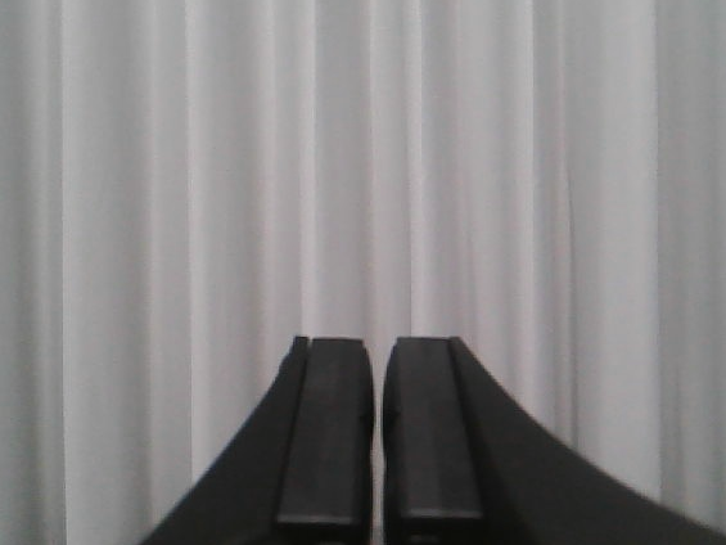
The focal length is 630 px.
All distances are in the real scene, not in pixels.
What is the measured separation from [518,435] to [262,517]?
3.3cm

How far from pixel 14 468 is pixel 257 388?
0.30m

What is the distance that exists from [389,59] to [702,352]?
20.92 inches

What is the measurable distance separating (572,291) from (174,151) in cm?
51.2

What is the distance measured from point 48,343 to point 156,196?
8.45 inches

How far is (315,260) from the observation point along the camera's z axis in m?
0.76

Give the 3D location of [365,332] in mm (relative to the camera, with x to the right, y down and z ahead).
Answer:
(3, 72, 770)

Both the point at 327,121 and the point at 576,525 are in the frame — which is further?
the point at 327,121

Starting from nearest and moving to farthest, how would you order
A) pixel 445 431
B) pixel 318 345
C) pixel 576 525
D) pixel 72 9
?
pixel 576 525 < pixel 445 431 < pixel 318 345 < pixel 72 9

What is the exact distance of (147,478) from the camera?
0.82 m

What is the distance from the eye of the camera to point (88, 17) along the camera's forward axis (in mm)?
740

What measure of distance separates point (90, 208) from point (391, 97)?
380mm

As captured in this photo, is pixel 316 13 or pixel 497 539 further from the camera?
pixel 316 13

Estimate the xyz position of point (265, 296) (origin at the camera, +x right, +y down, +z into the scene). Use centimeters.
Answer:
(-11.8, 2.8, 77.1)

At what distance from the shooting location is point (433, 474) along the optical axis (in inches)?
3.24

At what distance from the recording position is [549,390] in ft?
2.57

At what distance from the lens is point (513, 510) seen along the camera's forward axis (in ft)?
0.22

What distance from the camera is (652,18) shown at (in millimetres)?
732

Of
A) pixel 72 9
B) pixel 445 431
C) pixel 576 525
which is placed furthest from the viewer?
pixel 72 9

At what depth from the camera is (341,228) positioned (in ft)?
2.50

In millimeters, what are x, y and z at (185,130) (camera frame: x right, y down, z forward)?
(-214, -172, 762)

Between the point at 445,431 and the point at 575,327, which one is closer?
the point at 445,431

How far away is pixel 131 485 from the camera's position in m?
0.81
